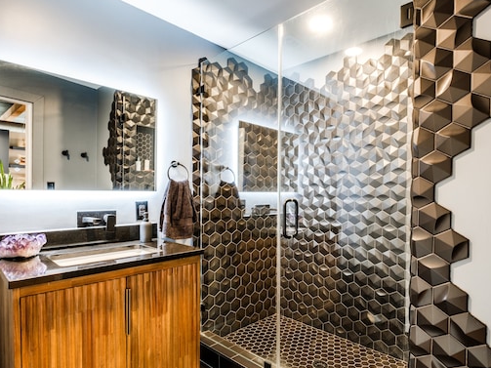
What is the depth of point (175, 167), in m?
2.338
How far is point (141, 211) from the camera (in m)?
2.127
